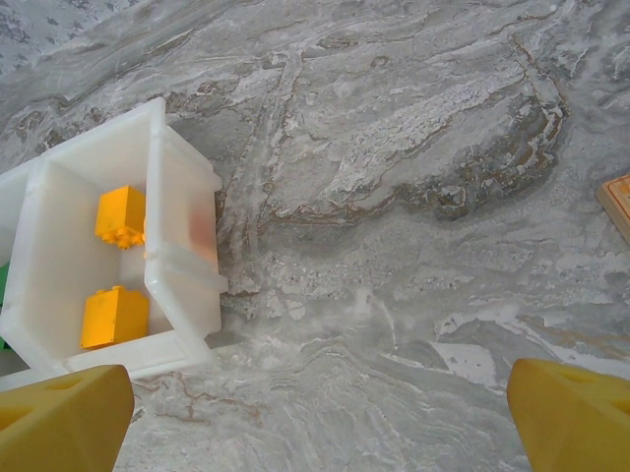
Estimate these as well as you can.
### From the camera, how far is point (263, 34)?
37.8 cm

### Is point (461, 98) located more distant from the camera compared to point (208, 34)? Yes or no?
No

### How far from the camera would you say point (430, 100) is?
27.8 cm

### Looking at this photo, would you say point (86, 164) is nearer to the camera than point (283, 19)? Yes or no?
Yes

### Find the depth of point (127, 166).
31.6 cm

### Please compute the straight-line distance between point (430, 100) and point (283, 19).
18.9 cm

